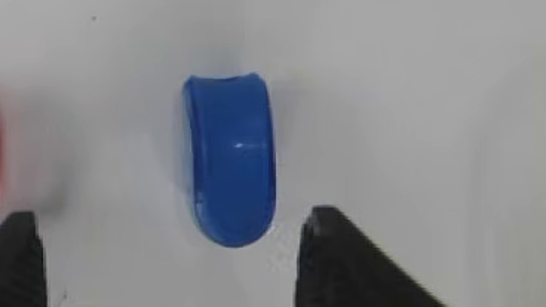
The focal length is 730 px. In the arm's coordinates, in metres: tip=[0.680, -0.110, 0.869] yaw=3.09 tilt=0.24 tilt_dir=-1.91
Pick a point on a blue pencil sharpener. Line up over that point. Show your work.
Blue pencil sharpener: pixel (230, 157)
Going straight down, the gripper lands at: (142, 116)
Error right in the image ≈ 0.018 m
Error up in the image ≈ -0.001 m
Image right, in the arm's axes = (cos(yaw), sin(yaw)) = (cos(3.09), sin(3.09)) = (-0.999, 0.052)
Image up, in the arm's axes = (-sin(yaw), cos(yaw)) = (-0.052, -0.999)
Move = error right * image right + error up * image up = 0.018 * (-0.999, 0.052) + (-0.001) * (-0.052, -0.999) = (-0.018, 0.002) m
New position = tip + move = (0.680, -0.110) + (-0.018, 0.002) = (0.662, -0.108) m
Length of the move = sqrt((-0.018)^2 + 0.002^2) = 0.018 m
Already lined up (within 0.02 m)? 0.018 < 0.02, so yes
